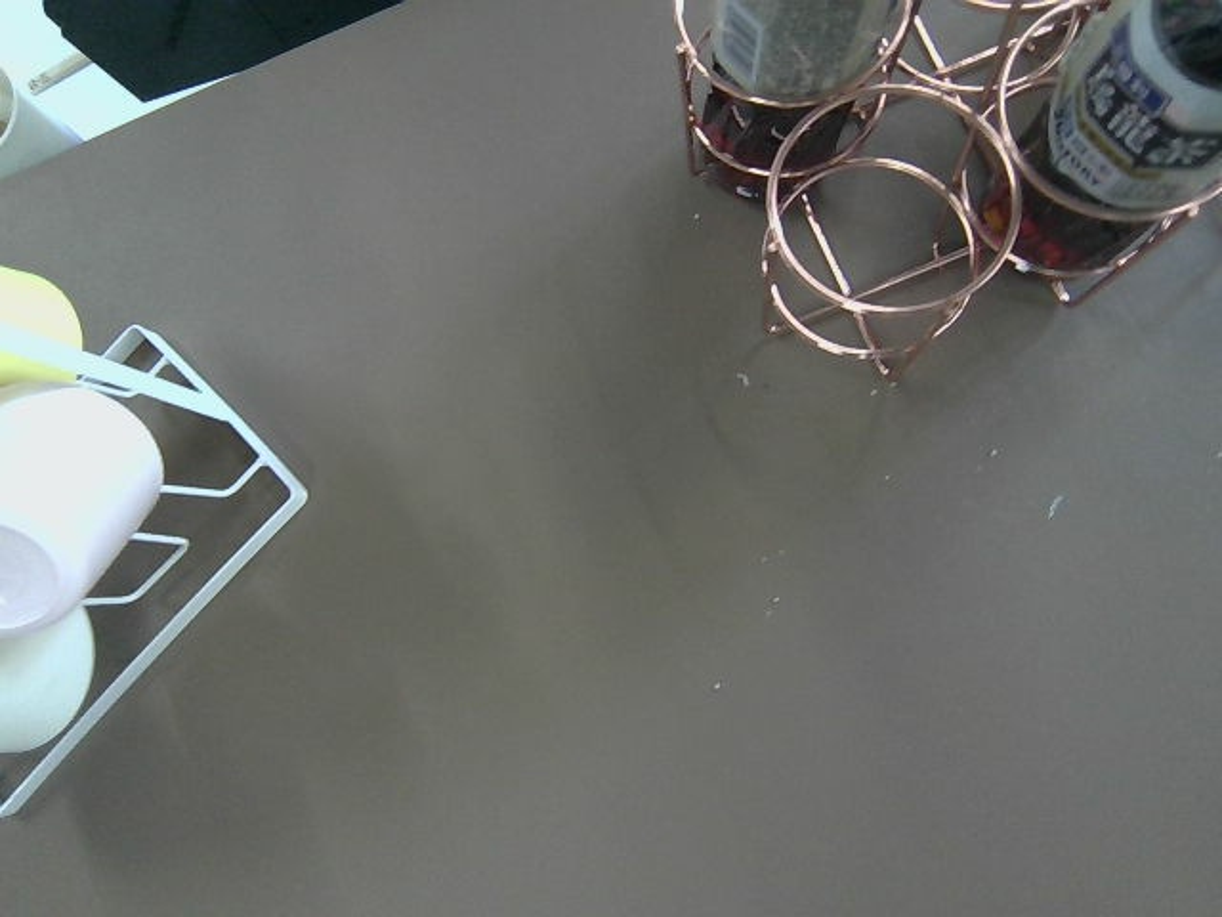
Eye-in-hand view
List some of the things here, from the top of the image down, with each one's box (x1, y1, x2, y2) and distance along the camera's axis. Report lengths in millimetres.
copper wire rack: [674, 0, 1222, 380], 428 mm
yellow cup: [0, 266, 82, 386], 370 mm
white wire rack: [0, 325, 307, 818], 471 mm
white cup: [0, 382, 164, 638], 320 mm
white cup: [0, 606, 95, 753], 344 mm

